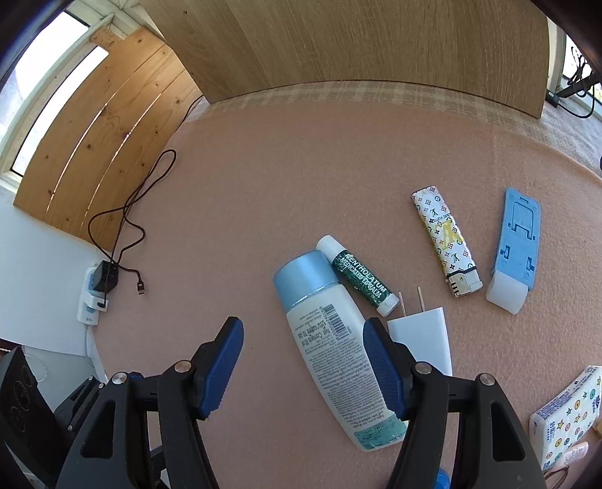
Using column numbers that increase to the right, is the column of the pale blue cap at <306, 280> the bigger number compared with the patterned lighter?
No.
Is the patterned lighter more or less of a hazard to an arm working on the left side of the view than to one on the right?
Less.
